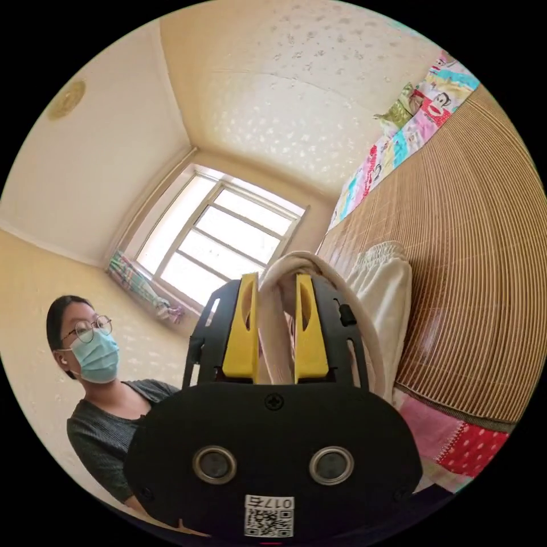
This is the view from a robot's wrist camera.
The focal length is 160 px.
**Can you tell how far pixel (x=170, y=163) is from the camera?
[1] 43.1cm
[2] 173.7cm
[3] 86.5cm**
2

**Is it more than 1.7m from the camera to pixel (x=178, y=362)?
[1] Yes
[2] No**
2

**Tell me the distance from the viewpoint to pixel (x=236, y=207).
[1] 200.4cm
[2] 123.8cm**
1

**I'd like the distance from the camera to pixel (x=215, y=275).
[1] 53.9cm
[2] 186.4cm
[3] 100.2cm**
2

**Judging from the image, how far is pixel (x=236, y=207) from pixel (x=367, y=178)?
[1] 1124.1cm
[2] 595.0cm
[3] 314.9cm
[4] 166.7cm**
4

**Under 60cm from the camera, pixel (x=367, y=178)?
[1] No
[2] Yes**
1

